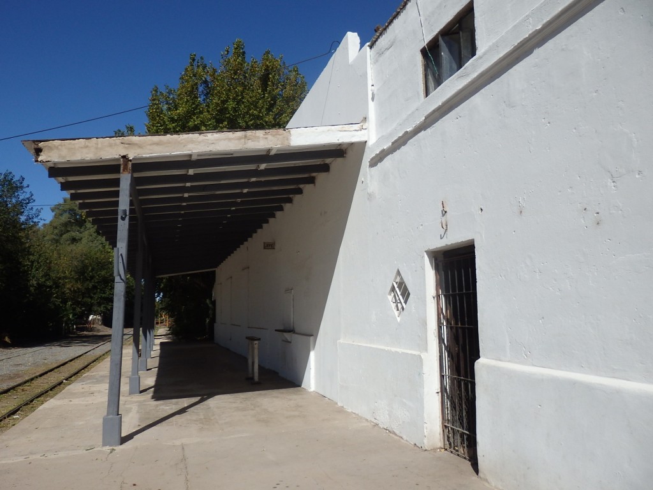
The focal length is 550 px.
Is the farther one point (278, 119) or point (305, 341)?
point (278, 119)

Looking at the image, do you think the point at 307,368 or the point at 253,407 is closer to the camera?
the point at 253,407

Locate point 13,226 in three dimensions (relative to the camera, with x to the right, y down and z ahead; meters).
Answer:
(-15.57, -0.93, 27.38)

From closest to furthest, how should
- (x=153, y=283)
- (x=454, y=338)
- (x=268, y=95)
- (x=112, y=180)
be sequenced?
(x=454, y=338) → (x=112, y=180) → (x=153, y=283) → (x=268, y=95)

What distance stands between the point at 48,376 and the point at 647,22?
16.0 meters

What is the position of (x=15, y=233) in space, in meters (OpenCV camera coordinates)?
(-15.51, -0.59, 27.48)

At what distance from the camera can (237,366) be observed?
15.1 metres

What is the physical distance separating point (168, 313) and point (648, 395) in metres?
30.5

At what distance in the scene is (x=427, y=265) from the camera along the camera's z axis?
236 inches

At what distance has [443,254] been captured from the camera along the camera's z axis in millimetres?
5977

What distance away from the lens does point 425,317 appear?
5980 millimetres

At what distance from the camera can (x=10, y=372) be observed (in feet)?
52.6

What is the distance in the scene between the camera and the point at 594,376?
3664 millimetres

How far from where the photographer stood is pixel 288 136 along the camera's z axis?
761cm

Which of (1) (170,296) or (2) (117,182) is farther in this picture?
(1) (170,296)

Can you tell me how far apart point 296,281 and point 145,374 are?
550 centimetres

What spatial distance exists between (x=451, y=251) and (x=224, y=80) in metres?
23.6

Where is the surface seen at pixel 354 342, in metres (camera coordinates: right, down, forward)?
(0.40, 1.42, 8.01)

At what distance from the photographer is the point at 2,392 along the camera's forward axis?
1183 centimetres

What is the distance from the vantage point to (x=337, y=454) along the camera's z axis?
19.4 ft

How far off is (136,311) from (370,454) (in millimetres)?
7115

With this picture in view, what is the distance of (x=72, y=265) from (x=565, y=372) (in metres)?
45.0

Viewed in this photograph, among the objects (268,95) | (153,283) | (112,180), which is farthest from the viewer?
(268,95)
